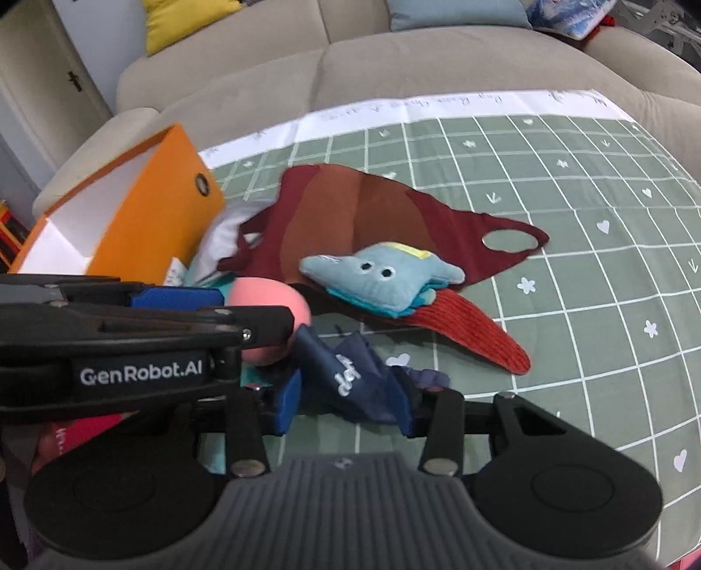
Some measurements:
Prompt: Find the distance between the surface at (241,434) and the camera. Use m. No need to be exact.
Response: 0.07 metres

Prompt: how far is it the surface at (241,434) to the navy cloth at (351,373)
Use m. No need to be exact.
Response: 0.08 metres

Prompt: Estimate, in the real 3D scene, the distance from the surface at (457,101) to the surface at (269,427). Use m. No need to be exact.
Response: 0.45 metres

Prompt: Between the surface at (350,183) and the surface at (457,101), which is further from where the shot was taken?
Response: the surface at (457,101)

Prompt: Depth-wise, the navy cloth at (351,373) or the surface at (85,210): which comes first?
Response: the navy cloth at (351,373)

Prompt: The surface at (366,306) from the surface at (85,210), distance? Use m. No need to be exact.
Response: 0.41 metres

